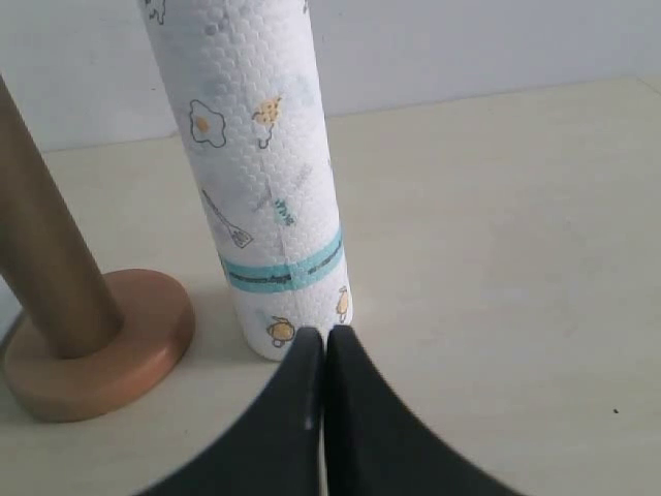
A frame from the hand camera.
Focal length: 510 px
Determine how far the end effector tips are from the paper towel roll @ (238, 62). Report lengths in cm.
16.3 cm
